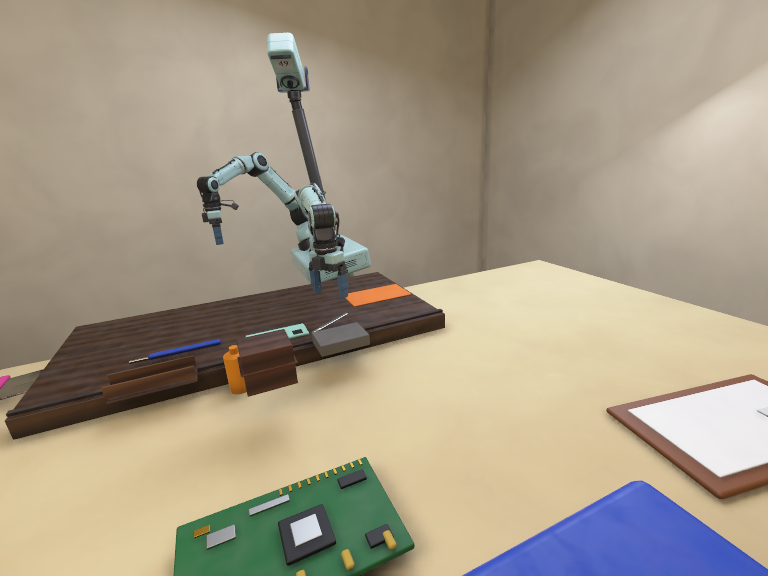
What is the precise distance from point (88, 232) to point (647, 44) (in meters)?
2.985

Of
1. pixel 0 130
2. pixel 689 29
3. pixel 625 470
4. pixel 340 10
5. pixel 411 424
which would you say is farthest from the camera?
pixel 340 10

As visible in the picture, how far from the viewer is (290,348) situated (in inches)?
30.09

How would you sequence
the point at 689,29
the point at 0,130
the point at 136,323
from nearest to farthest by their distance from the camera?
the point at 136,323
the point at 689,29
the point at 0,130

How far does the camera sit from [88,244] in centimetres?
210.2

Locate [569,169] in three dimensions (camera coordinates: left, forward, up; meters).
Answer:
(-1.122, 2.324, 0.717)

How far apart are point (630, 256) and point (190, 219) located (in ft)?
8.188

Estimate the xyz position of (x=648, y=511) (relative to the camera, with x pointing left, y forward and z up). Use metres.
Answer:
(-0.260, 0.378, -0.220)

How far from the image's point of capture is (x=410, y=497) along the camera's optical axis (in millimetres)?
631

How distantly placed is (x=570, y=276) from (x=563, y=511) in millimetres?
1218

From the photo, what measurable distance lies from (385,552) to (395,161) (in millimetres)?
2516

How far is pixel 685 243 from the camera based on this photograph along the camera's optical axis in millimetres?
1822

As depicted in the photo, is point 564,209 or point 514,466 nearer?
point 514,466

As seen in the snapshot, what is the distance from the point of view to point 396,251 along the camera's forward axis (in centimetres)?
290.6

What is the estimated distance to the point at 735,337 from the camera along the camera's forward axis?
106.9cm

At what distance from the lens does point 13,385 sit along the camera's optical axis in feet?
3.332

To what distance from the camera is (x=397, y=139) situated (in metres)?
2.659

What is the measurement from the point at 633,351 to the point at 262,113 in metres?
2.215

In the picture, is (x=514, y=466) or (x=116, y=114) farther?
(x=116, y=114)

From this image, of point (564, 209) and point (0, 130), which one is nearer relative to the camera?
point (0, 130)

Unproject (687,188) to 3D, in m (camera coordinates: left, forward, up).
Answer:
(-1.400, 1.773, 0.459)

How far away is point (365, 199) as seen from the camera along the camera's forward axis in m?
2.687

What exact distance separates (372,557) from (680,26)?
2.317 meters
